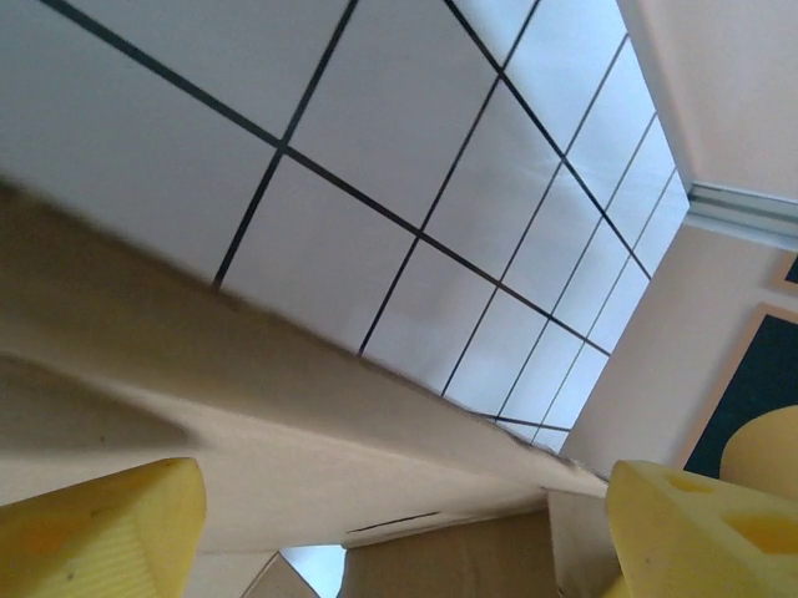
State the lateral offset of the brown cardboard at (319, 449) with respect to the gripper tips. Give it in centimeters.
left 2.0 cm
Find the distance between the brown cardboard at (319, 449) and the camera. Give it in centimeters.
12.0 cm
